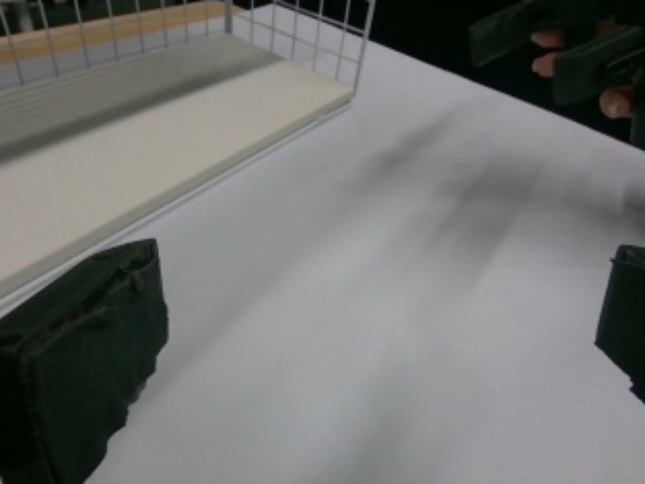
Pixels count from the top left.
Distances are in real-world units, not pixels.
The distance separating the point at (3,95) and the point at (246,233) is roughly 20 centimeters.
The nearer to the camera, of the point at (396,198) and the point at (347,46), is the point at (396,198).
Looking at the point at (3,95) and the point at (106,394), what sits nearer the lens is the point at (106,394).
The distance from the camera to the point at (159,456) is 17 centimeters.
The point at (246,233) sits 27 centimeters from the camera.
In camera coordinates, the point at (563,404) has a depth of 21 centimeters.
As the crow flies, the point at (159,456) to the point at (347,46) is 49 centimeters.
